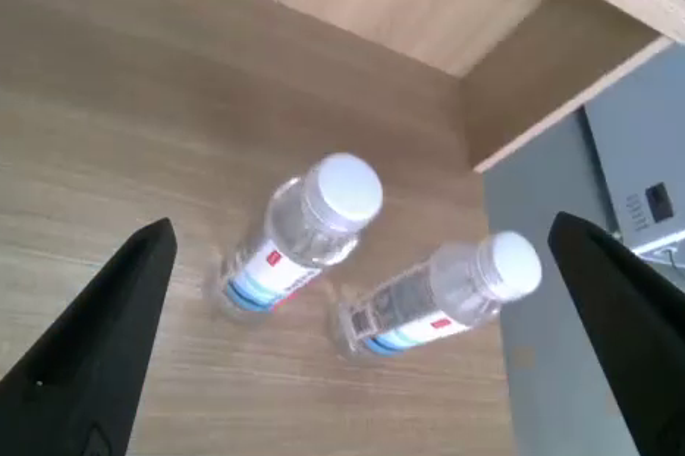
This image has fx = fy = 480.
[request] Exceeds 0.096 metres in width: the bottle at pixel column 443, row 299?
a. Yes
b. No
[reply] b
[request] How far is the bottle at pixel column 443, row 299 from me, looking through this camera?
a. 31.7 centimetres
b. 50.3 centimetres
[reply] a
